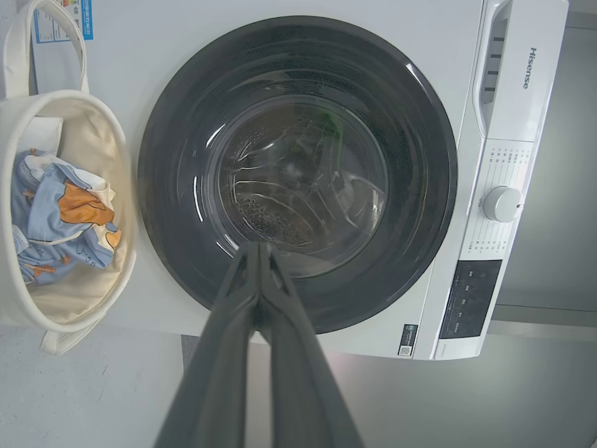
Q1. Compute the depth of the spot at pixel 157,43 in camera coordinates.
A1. Somewhere near 45.3 cm.

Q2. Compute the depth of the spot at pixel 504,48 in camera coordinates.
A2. Somewhere near 45.1 cm.

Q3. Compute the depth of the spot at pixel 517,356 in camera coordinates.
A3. Somewhere near 115.8 cm.

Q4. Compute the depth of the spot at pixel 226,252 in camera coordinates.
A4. Somewhere near 53.2 cm.

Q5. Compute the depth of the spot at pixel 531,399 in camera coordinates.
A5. Somewhere near 119.7 cm.

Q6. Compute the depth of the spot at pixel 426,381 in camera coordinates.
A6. Somewhere near 120.1 cm.

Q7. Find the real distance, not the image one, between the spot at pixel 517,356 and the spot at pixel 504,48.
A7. 112.5 cm or so.

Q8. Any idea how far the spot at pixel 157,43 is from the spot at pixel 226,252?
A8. They're about 36.1 cm apart.

